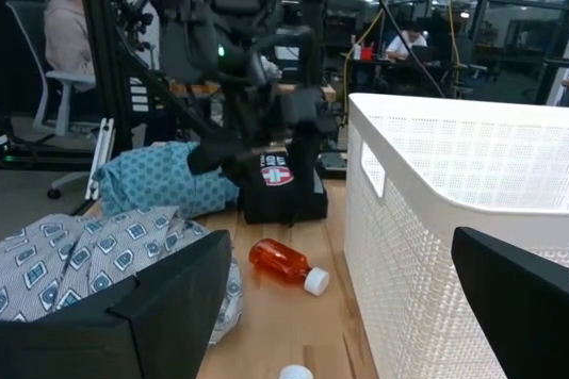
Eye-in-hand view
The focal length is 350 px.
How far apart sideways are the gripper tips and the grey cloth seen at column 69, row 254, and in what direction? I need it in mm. 226 left
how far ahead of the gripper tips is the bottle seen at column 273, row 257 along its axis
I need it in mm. 280
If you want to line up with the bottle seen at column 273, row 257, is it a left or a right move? left
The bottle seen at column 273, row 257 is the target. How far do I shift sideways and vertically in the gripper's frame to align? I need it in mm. 68 left / 174 down
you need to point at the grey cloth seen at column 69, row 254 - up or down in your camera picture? down
